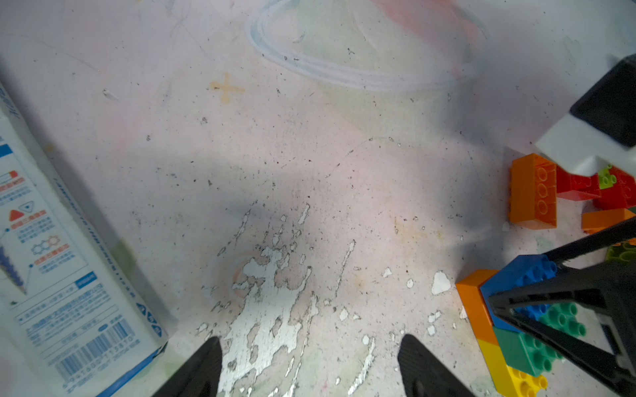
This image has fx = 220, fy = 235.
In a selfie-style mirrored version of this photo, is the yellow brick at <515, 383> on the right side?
No

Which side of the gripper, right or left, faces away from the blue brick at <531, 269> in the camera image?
Left

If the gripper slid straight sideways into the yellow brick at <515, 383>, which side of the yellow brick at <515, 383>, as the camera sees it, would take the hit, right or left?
Left

